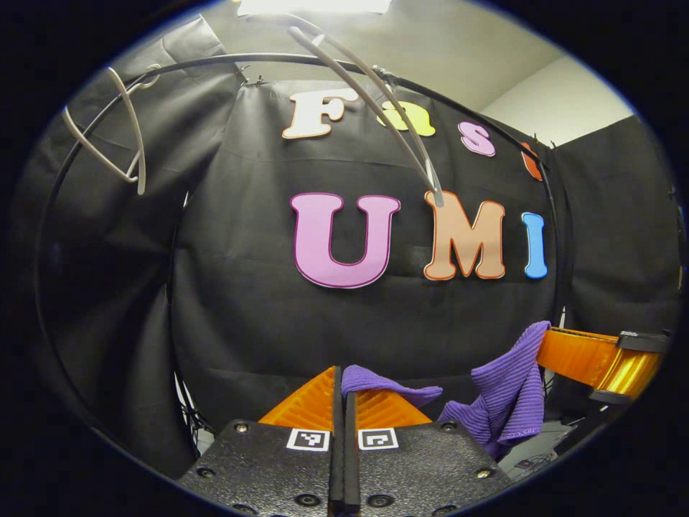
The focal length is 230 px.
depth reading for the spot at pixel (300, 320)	56cm
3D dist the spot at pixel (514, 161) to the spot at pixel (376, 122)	57cm
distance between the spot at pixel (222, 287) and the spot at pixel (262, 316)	14cm
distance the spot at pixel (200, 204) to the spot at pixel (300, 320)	48cm
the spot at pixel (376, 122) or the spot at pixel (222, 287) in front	the spot at pixel (222, 287)
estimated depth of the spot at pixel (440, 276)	61cm
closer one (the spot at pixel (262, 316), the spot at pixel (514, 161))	the spot at pixel (262, 316)
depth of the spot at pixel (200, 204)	57cm
